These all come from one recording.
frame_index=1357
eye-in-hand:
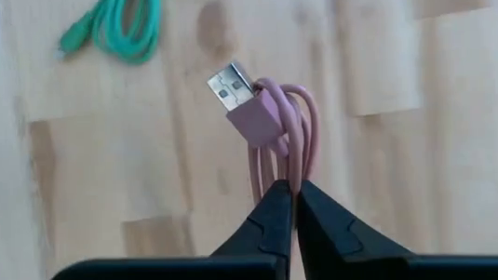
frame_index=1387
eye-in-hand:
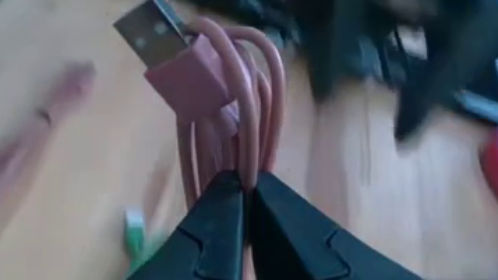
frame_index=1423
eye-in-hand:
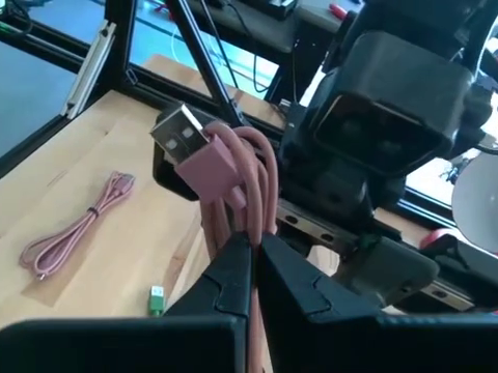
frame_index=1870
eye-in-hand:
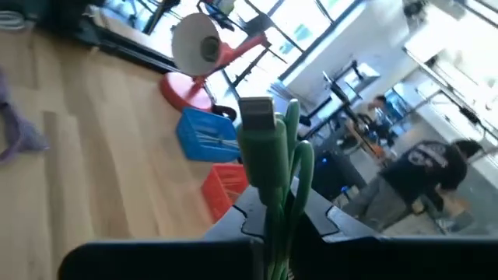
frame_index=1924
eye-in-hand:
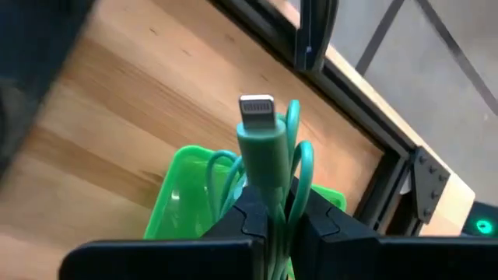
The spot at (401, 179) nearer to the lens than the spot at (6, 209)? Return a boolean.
false
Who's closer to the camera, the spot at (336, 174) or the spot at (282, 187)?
the spot at (282, 187)
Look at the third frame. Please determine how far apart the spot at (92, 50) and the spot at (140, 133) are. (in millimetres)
136 mm
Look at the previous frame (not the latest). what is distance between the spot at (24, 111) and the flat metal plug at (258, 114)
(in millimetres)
425 mm
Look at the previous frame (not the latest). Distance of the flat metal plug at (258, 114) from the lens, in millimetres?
67 mm
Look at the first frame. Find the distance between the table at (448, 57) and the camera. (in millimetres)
159 mm
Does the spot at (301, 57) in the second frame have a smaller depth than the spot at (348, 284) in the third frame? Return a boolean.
false
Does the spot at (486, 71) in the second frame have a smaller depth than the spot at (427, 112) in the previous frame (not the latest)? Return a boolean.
true
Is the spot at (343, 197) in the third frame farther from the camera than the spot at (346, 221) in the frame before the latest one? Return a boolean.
true
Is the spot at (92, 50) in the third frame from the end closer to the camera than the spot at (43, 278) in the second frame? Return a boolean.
false
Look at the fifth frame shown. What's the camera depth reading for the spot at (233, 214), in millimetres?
69 mm
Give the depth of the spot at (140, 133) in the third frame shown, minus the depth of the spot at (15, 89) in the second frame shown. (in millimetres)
124 mm
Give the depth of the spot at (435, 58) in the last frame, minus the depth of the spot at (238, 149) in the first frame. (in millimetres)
1420 mm
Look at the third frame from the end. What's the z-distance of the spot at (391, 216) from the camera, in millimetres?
582 mm
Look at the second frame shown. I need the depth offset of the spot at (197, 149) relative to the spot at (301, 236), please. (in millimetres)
35 mm
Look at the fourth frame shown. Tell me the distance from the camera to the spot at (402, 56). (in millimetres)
4083 mm
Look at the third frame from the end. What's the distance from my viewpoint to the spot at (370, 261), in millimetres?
148 mm
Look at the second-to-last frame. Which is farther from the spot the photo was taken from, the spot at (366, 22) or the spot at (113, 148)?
the spot at (366, 22)
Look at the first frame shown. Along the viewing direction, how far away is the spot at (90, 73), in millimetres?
175 mm
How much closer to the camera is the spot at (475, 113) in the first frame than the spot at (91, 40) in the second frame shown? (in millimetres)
283 mm
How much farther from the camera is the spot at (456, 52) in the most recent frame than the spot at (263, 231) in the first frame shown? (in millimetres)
1617 mm
